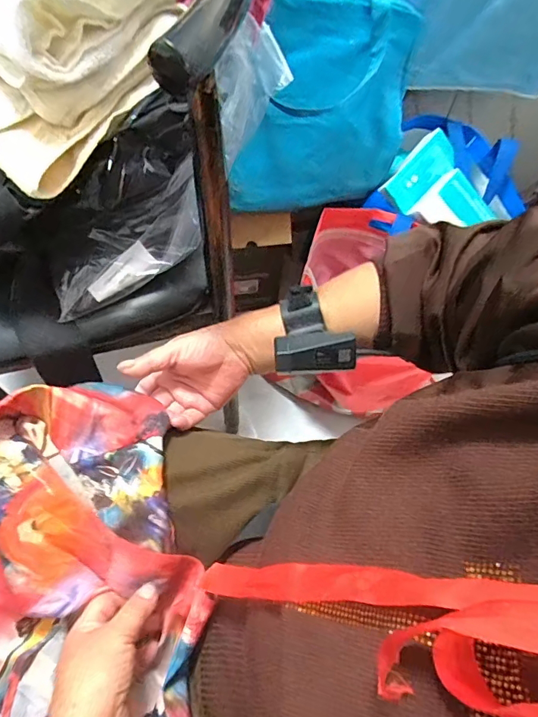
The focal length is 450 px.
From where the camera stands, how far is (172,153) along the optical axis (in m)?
0.46

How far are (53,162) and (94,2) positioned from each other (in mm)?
114

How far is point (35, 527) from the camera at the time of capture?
34.5cm

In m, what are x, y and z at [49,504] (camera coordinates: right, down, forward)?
(-0.179, 0.120, 0.347)

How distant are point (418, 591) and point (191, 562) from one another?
23.1cm

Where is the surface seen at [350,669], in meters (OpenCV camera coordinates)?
(0.040, 0.155, 0.209)

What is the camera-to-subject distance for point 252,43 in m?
0.47

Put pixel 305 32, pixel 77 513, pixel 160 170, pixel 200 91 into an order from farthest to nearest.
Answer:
1. pixel 305 32
2. pixel 160 170
3. pixel 77 513
4. pixel 200 91

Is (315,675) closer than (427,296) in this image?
Yes

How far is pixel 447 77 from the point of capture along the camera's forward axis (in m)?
0.84

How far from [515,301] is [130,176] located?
35.1 centimetres

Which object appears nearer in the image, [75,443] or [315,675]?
[315,675]

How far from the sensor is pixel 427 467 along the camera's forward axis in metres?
0.23

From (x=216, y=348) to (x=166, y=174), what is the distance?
0.19m

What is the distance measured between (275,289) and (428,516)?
773 mm

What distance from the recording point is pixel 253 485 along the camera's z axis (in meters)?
0.40

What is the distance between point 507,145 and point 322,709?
919mm

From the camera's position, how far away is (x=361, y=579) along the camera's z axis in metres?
0.22

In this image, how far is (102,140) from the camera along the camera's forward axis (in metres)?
0.40

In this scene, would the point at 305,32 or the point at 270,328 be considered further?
the point at 305,32

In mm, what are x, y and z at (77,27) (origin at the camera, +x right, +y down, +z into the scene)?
(-145, -245, 361)

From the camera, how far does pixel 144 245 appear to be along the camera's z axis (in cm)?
46.6

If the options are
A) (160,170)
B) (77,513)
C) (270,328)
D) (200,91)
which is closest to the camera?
(200,91)
